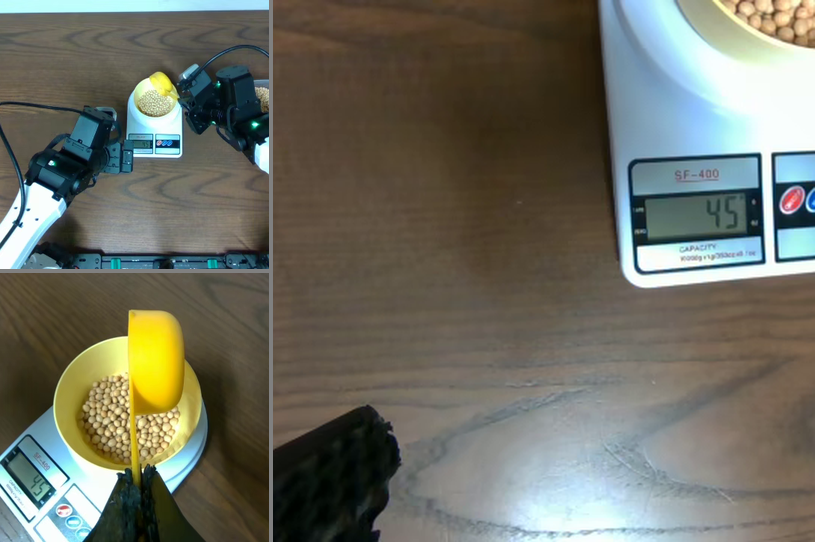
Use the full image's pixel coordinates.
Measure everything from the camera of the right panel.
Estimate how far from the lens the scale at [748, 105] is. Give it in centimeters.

I'd say 22.6cm.

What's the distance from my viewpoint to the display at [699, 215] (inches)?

Depth: 9.1in.

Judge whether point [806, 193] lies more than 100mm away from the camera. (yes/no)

yes

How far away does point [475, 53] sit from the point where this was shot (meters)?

That's 0.253m.

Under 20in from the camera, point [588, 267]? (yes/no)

yes

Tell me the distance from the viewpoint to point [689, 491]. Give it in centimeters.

Around 24.7cm.

